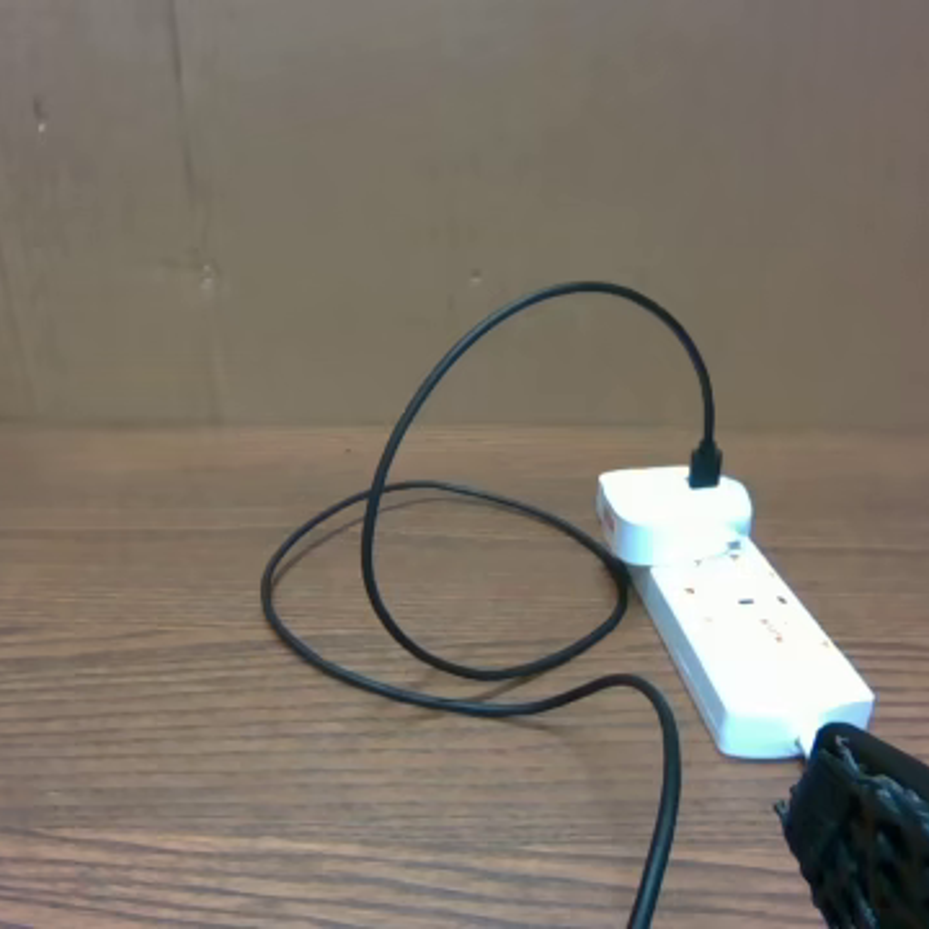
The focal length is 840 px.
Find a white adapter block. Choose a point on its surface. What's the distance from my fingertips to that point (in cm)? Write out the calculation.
Where the fingertips would meet: pixel (396, 768), depth ≈ 9.5 cm
White adapter block: pixel (672, 519), depth ≈ 39.7 cm
Ahead = object depth - fingertip depth = 39.7 - 9.5 = 30.2 cm
Right of the fingertips ≈ 13.0 cm
Down from the fingertips ≈ -0.7 cm
Total distance = √(ahead² + right² + down²) = √(30.2² + 13.0² + (-0.7)²) = 32.9 cm
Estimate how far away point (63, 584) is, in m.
0.45
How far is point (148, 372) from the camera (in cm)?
62.5
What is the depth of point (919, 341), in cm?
57.5
